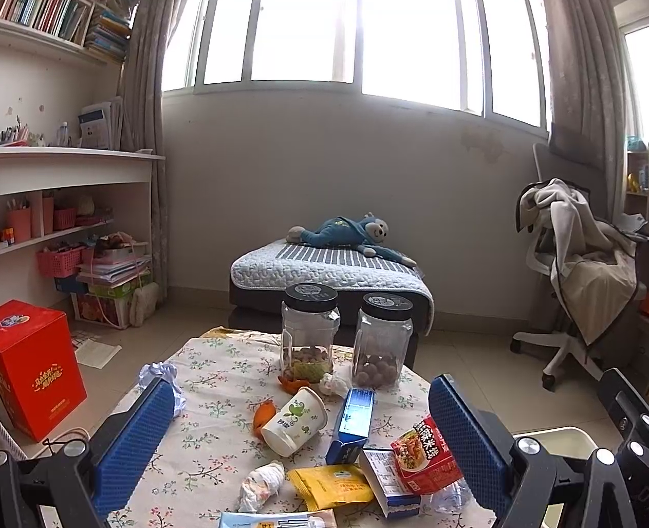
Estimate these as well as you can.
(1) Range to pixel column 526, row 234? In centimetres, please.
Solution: 138.0 centimetres
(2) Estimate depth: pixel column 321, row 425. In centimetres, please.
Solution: 40.1 centimetres
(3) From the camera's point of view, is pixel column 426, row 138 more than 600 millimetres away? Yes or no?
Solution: Yes
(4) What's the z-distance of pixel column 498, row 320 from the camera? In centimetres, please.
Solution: 146.9 centimetres
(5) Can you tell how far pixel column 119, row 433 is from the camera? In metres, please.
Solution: 0.068 metres
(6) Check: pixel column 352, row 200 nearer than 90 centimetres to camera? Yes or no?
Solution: No
